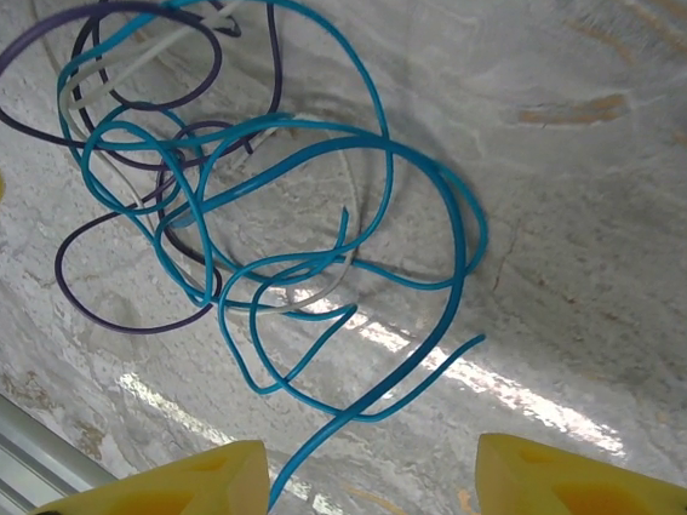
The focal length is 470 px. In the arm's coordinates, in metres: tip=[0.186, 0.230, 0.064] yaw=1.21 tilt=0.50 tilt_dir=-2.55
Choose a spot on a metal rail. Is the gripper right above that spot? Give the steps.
Metal rail: at (13, 450)
Going straight down, the gripper lands at: (440, 375)
Error right in the picture ≈ -0.224 m
Error up in the picture ≈ -0.071 m
Picture right, in the arm's axes = (cos(yaw), sin(yaw)) = (cos(1.21), sin(1.21)) = (0.353, 0.936)
Picture up, in the arm's axes = (-sin(yaw), cos(yaw)) = (-0.936, 0.353)
Move = error right · picture right + error up · picture up = -0.224 · (0.353, 0.936) + (-0.071) · (-0.936, 0.353) = (-0.013, -0.235) m
New position = tip + move = (0.186, 0.230) + (-0.013, -0.235) = (0.173, -0.005) m
Length of the move = √((-0.013)² + (-0.235)²) = 0.235 m
Lined up (within 0.02 m)? 0.235 ≥ 0.02, so no
